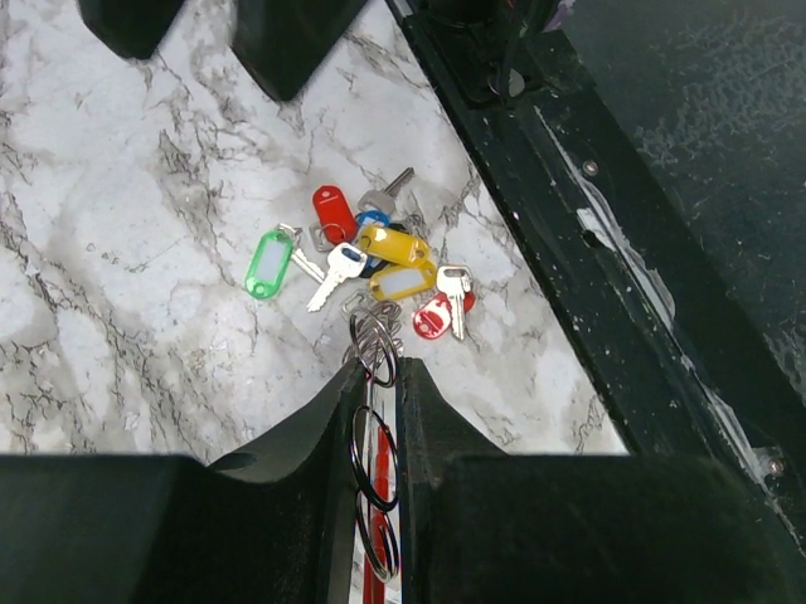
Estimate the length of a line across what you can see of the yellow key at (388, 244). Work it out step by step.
Physical size ≈ 4.7 cm
Edges: (360, 236), (427, 257)
Apparent size = √((427 − 360)² + (257 − 236)²) = 70 px
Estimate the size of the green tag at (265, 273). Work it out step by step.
Physical size ≈ 4.9 cm
Edges: (255, 298), (282, 231)
Apparent size = √((282 − 255)² + (298 − 231)²) = 72 px
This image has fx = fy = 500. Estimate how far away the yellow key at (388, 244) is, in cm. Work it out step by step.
Distance from the camera = focal length × physical size ÷ apparent size = 500 × 4.7 ÷ 70 = 33.6 cm
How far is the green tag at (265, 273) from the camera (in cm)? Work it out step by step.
Distance from the camera = focal length × physical size ÷ apparent size = 500 × 4.9 ÷ 72 = 34.0 cm
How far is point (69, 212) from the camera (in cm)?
32.9
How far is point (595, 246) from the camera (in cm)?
36.1
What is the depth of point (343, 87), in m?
0.386
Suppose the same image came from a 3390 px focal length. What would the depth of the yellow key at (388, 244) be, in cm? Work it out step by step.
Distance from the camera = focal length × physical size ÷ apparent size = 3390 × 4.7 ÷ 70 = 227.6 cm
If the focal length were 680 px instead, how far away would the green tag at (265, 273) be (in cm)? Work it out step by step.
Distance from the camera = focal length × physical size ÷ apparent size = 680 × 4.9 ÷ 72 = 46.3 cm
